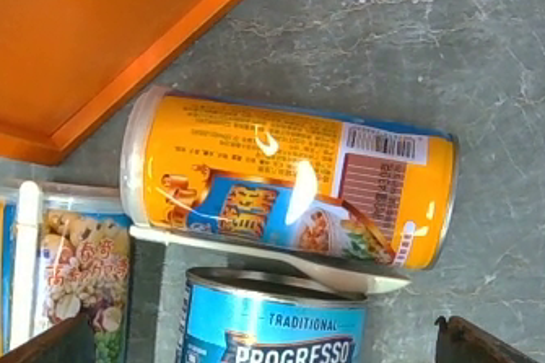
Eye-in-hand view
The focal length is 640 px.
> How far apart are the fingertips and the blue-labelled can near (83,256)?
6.4 inches, roughly.
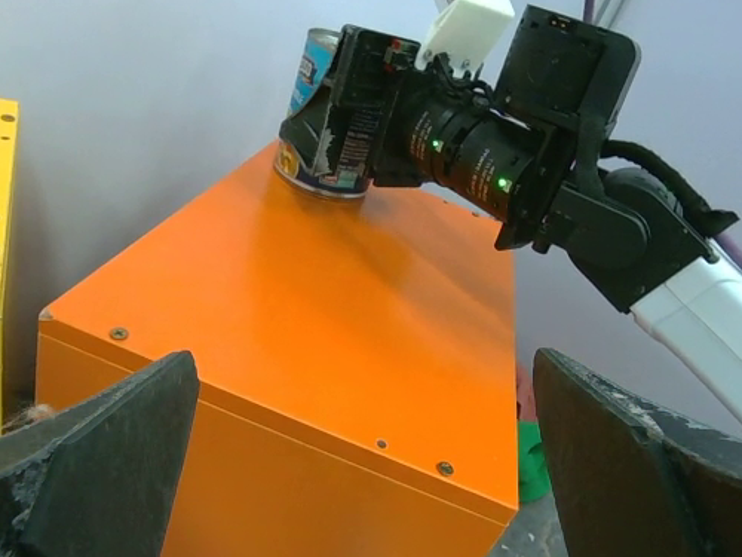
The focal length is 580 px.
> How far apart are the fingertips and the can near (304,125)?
12.3 inches, roughly.
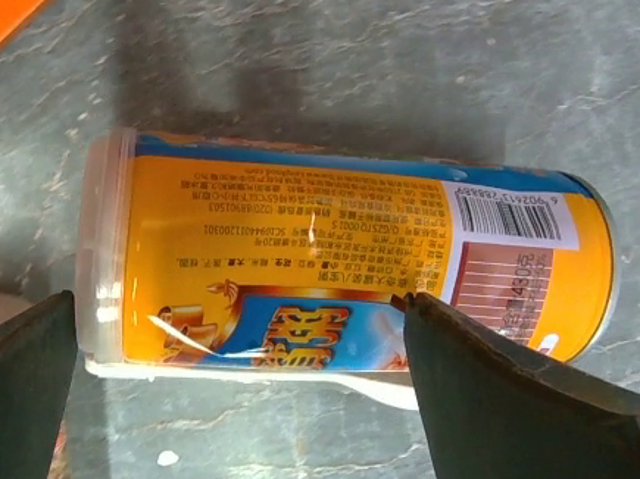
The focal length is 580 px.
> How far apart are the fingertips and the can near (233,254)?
0.9 inches, roughly.
